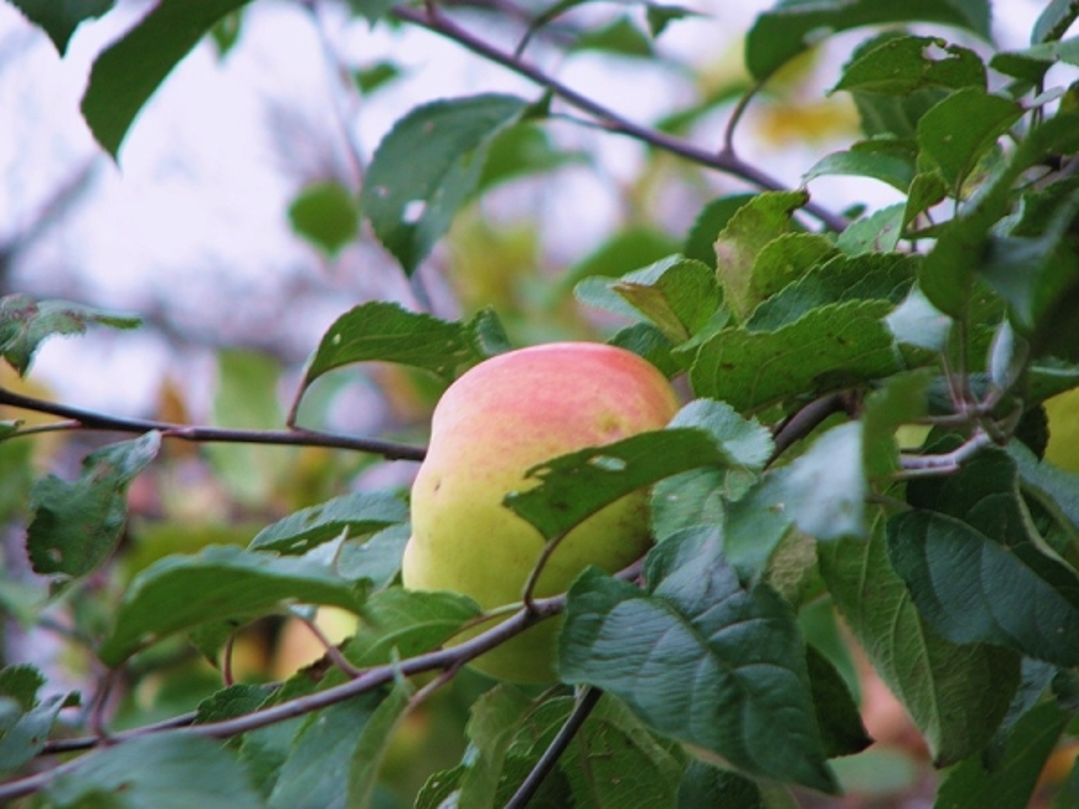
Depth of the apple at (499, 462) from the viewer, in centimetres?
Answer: About 44.8 centimetres.
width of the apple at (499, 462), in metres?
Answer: Somewhere near 0.078 metres.
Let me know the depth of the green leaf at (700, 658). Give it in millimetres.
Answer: It's roughly 398 millimetres from the lens.
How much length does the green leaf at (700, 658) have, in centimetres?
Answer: Roughly 6.9 centimetres at its longest.
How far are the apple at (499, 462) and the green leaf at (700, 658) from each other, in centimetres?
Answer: That's roughly 7.8 centimetres.
